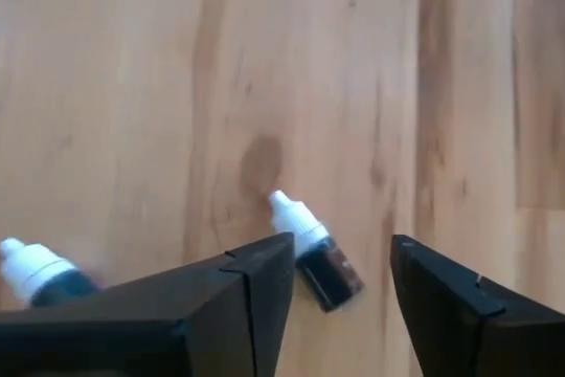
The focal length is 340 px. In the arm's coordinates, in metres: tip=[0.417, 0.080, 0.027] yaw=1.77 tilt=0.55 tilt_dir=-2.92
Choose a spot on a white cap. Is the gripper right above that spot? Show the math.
White cap: pixel (299, 222)
Where the gripper would land: (343, 247)
Offset right in the picture ≈ -0.017 m
Offset up in the picture ≈ 0.008 m
Picture right, in the arm's axes = (cos(yaw), sin(yaw)) = (cos(1.77), sin(1.77)) = (-0.198, 0.980)
Picture up, in the arm's axes = (-sin(yaw), cos(yaw)) = (-0.980, -0.198)
Move = offset right × picture right + offset up × picture up = -0.017 × (-0.198, 0.980) + 0.008 × (-0.980, -0.198) = (-0.004, -0.018) m
Target = tip + move = (0.417, 0.080) + (-0.004, -0.018) = (0.413, 0.062) m
Length of the move = √((-0.004)² + (-0.018)²) = 0.018 m
Lined up (within 0.02 m)? 0.018 < 0.02, so yes
